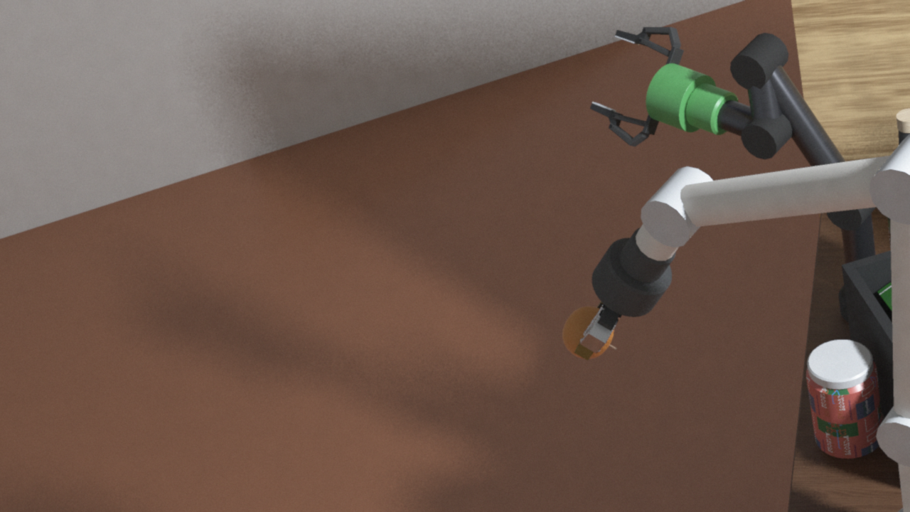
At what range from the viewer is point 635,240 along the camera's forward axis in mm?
1909

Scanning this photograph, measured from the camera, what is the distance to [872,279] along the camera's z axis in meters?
2.078

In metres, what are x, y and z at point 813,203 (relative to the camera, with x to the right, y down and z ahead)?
(0.363, -0.054, 1.670)

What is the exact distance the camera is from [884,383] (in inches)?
80.15

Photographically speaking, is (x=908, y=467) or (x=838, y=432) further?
(x=838, y=432)

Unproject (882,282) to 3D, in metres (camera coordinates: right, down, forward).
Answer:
(0.540, 0.034, 2.083)

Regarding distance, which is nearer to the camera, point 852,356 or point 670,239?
point 670,239

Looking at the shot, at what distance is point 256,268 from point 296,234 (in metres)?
0.148

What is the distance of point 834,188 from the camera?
5.379ft

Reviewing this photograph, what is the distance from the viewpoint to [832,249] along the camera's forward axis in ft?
7.795

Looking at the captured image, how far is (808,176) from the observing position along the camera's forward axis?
167.4 centimetres

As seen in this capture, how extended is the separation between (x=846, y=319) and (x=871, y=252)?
0.111 meters

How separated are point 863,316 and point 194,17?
2589 mm

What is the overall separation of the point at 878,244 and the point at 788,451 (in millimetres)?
875

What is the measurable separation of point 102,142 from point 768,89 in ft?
8.681

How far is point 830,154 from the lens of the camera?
2113 millimetres

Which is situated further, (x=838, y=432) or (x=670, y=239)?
(x=838, y=432)

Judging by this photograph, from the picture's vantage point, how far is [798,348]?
337.0 centimetres

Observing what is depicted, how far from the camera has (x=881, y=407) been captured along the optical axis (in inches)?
82.00

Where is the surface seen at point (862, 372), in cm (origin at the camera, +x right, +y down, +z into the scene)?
(48.5, 13.8, 196.6)

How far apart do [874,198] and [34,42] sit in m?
3.025
